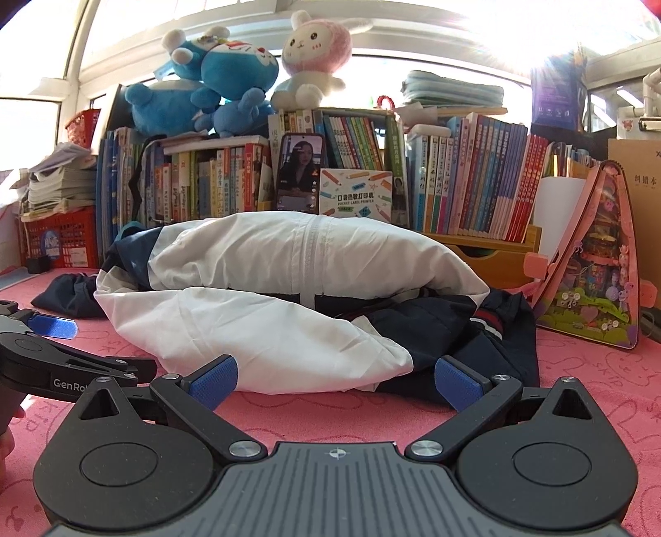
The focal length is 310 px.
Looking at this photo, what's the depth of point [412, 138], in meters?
0.48 meters
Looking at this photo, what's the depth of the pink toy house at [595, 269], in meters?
0.30 meters
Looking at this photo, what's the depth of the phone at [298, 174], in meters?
0.51 meters
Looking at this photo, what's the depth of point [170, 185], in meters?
0.51 meters
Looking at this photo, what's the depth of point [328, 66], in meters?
0.49 meters
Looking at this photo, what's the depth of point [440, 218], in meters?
0.49 meters
